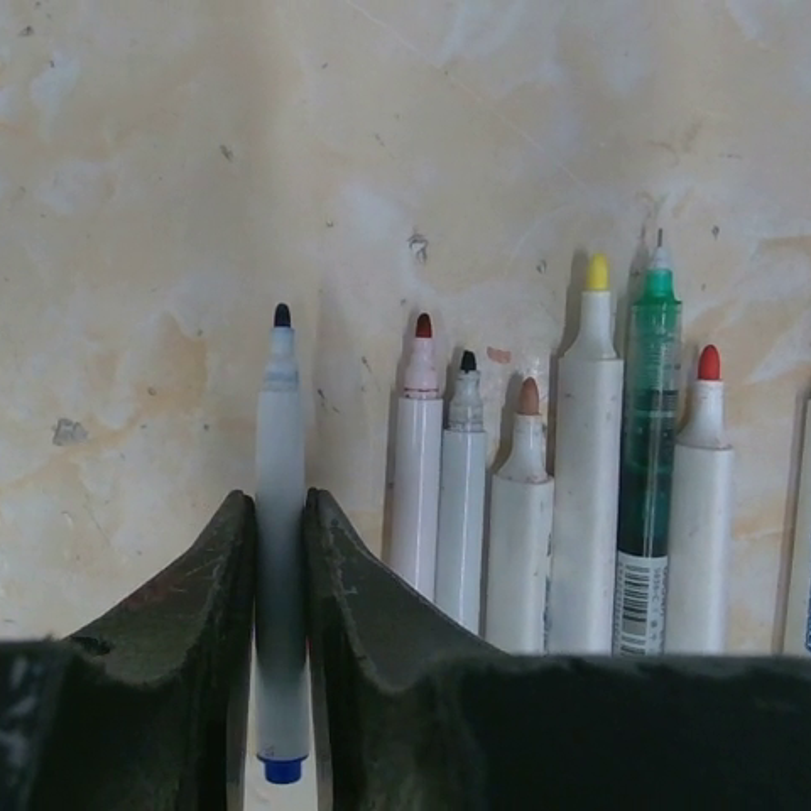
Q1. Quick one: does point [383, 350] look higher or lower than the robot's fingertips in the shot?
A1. Higher

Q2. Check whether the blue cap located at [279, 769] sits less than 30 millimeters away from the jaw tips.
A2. Nope

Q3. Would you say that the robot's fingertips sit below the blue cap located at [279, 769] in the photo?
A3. Nope

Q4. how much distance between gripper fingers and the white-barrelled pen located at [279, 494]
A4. Roughly 1.7 centimeters

